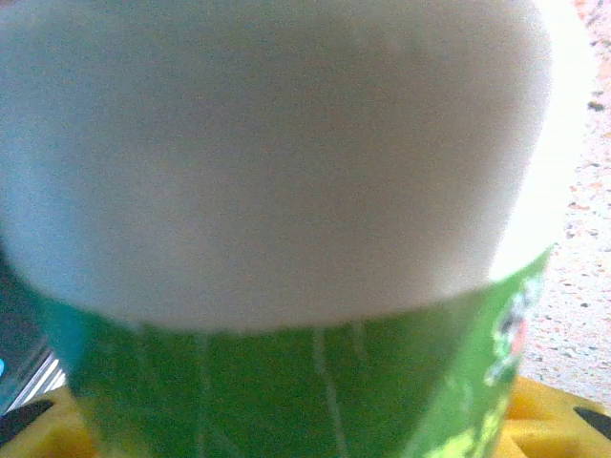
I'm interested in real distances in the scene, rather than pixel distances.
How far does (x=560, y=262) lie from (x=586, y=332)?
49mm

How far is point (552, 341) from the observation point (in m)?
0.16

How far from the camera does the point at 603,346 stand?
0.15m

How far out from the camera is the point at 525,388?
6.8 cm

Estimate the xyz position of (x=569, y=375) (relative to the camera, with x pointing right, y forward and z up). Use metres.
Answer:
(0.131, 0.183, -0.073)

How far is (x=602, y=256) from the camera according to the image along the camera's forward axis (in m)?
0.11

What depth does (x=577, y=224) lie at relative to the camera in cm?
10.7

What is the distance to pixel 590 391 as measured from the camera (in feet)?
0.62

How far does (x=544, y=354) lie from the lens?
176 millimetres

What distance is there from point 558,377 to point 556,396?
0.16 meters

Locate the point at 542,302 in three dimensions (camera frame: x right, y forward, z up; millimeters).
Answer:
(93, 144, -29)

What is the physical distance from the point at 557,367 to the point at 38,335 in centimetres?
66.4

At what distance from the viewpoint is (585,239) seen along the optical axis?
0.361 feet

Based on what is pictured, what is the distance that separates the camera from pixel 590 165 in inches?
3.58

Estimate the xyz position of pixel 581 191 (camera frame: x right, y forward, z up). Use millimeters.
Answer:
(73, 98, 10)
